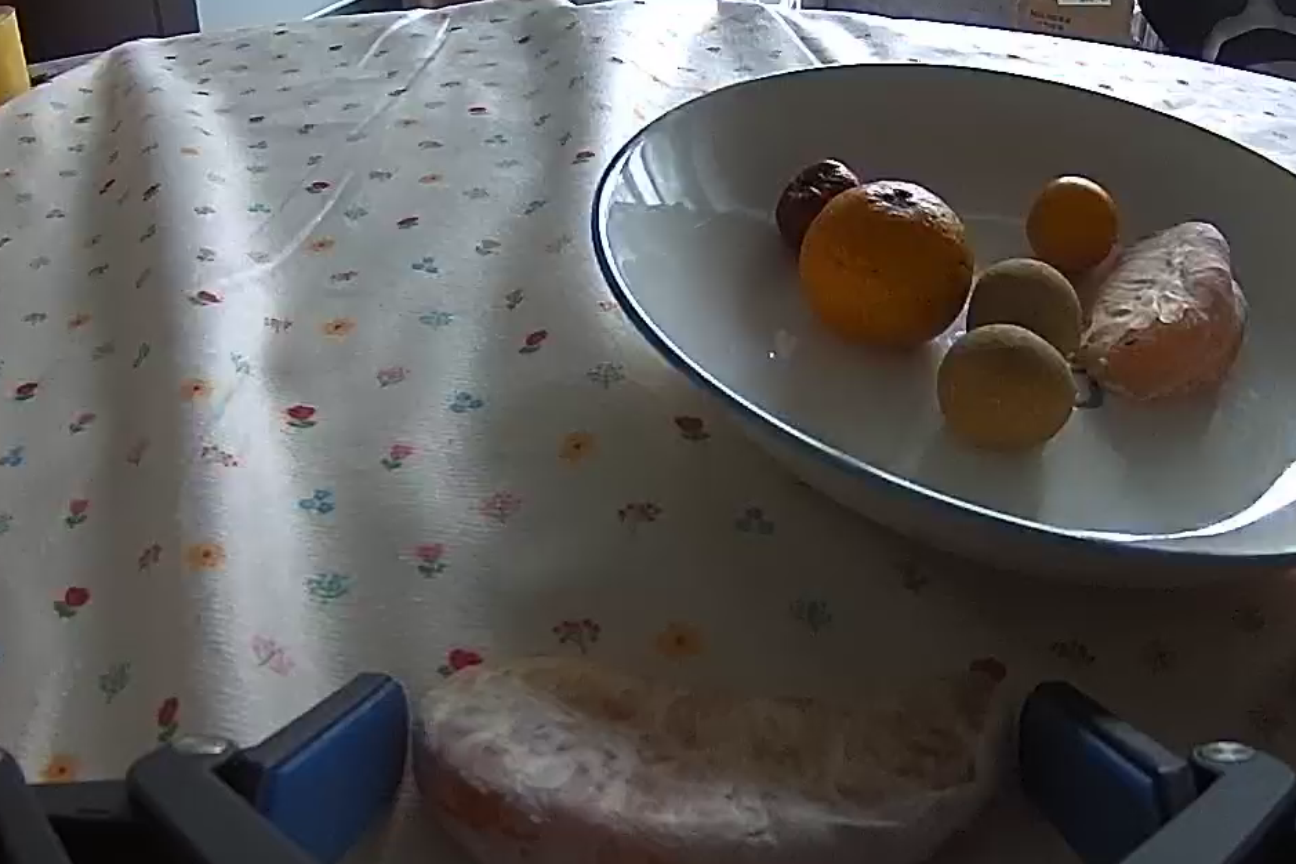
| larger camera distance the peeled segment seen at (613, 795) or the orange seen at (882, 253) | The orange. |
| the orange seen at (882, 253) width | 3.8 cm. |
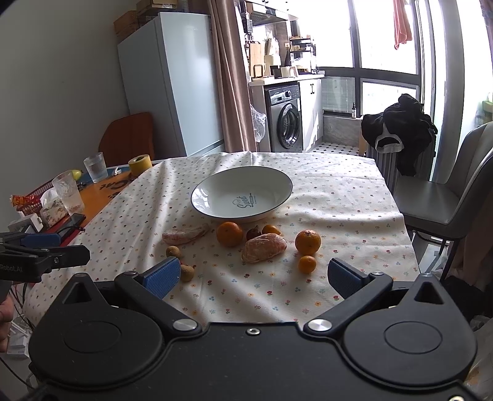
| larger camera distance the small orange fruit seen at (228, 233) or the white bowl | The white bowl. |
| the small orange fruit seen at (228, 233) width | 4.3 cm. |
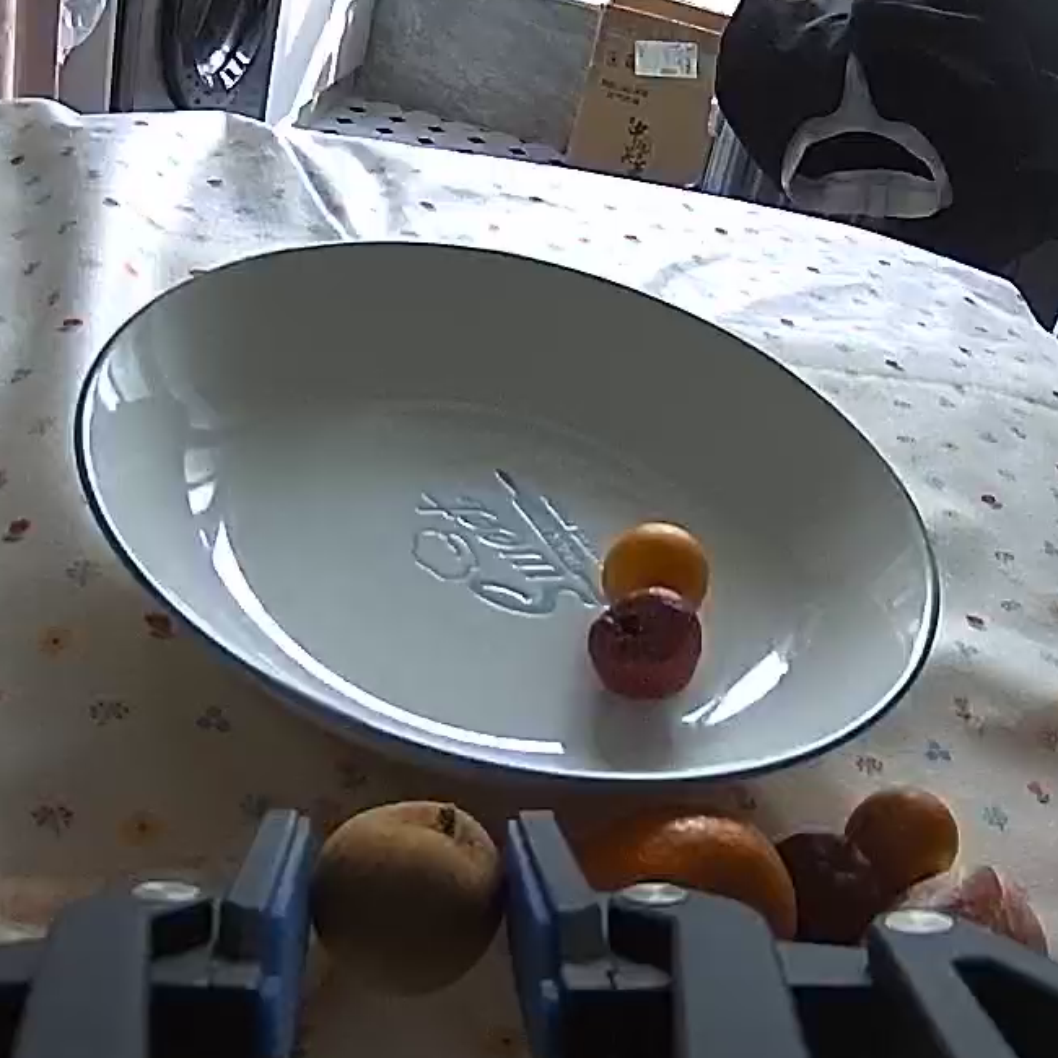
| larger camera distance the white plate or the small dark red fruit seen at (650, 630) | The white plate. |
| the small dark red fruit seen at (650, 630) width | 2.5 cm. |
